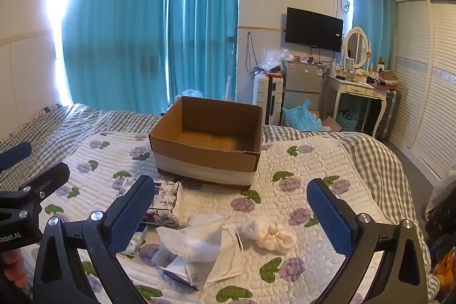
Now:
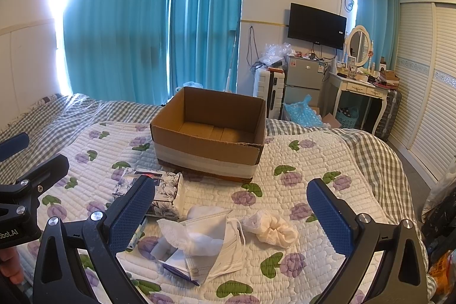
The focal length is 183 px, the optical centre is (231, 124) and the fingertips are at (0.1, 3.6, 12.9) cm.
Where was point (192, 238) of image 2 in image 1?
[191, 244]
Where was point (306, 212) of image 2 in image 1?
[305, 217]
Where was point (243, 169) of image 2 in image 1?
[242, 176]
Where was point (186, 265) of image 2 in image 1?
[186, 271]
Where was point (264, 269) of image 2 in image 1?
[263, 274]
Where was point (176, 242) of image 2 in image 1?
[175, 249]
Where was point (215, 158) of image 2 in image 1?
[214, 167]
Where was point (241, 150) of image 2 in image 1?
[239, 158]
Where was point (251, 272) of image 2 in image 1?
[251, 277]
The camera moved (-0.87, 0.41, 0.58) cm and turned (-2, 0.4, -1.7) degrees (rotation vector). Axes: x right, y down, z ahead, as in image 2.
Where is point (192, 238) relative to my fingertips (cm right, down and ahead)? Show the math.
In image 1: (191, 244)
Lens distortion: too large to triangulate
Depth ≈ 19.6 cm
Right of the camera ≈ -5.0 cm
Down from the camera ≈ 14.4 cm
From the fingertips = (right, down, depth) - fingertips = (-5.0, 14.4, 19.6) - (0.1, 3.6, 12.9) = (-5.1, 10.8, 6.7) cm
Is that point where the fingertips would close? no
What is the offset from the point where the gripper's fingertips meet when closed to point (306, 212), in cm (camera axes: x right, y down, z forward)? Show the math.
In image 1: (305, 217)
Lens distortion: too large to triangulate
Depth ≈ 29.6 cm
Right of the camera ≈ 14.2 cm
Down from the camera ≈ 16.5 cm
From the fingertips = (right, down, depth) - fingertips = (14.2, 16.5, 29.6) - (0.1, 3.6, 12.9) = (14.1, 12.9, 16.7) cm
Is that point where the fingertips would close? no
